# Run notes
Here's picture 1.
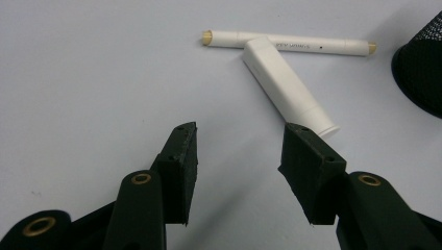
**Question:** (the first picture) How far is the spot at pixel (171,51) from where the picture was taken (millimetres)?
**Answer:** 189

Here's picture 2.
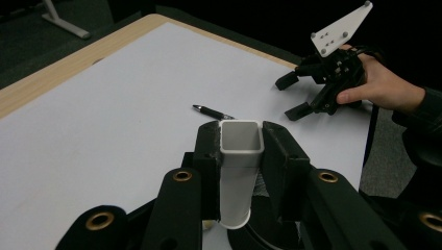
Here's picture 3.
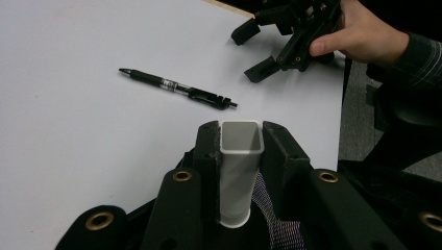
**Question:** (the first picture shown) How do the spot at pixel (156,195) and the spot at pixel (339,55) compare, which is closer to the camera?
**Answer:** spot at pixel (156,195)

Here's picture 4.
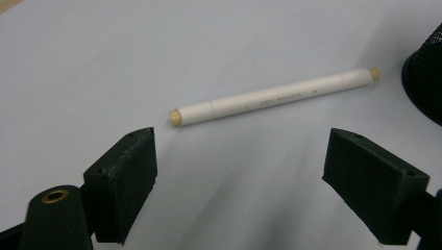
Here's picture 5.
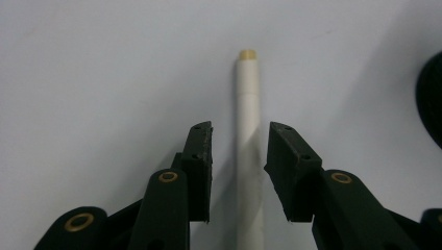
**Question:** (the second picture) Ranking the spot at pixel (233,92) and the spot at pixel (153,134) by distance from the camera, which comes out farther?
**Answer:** spot at pixel (233,92)

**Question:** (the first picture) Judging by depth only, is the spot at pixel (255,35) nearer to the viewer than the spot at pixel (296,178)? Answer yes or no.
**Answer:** No.

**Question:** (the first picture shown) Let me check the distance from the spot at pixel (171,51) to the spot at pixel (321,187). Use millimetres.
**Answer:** 161

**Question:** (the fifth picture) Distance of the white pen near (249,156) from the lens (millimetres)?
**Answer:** 97

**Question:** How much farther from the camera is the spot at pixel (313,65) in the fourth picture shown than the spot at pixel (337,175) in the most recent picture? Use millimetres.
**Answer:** 108

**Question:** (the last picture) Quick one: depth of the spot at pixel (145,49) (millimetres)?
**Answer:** 143

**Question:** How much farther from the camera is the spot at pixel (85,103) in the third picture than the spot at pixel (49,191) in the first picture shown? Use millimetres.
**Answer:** 107

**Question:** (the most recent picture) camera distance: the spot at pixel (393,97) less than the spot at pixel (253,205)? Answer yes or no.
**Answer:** No.

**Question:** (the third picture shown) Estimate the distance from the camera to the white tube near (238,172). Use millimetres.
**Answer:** 118

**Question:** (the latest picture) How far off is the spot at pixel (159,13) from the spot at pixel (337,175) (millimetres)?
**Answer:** 144

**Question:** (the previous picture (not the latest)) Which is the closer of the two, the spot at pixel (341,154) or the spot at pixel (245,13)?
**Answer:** spot at pixel (341,154)

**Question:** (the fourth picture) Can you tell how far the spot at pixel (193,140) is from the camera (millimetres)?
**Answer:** 152

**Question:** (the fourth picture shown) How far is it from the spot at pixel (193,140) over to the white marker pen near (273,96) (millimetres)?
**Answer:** 62

